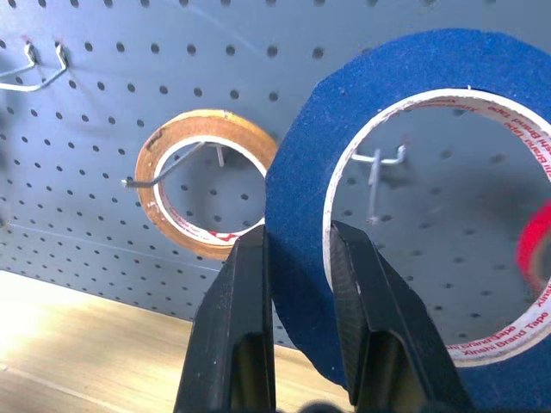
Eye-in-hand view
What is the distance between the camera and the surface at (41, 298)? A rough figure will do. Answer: The surface at (41, 298) sits about 40 cm away.
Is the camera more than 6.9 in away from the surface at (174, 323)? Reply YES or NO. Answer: YES
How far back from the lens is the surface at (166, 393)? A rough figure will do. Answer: The surface at (166, 393) sits about 31 cm away.
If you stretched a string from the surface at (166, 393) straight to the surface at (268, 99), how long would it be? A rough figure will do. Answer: Straight line: 28 cm.
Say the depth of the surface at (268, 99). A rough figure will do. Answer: Roughly 20 cm.
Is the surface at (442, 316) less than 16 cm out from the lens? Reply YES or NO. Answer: NO
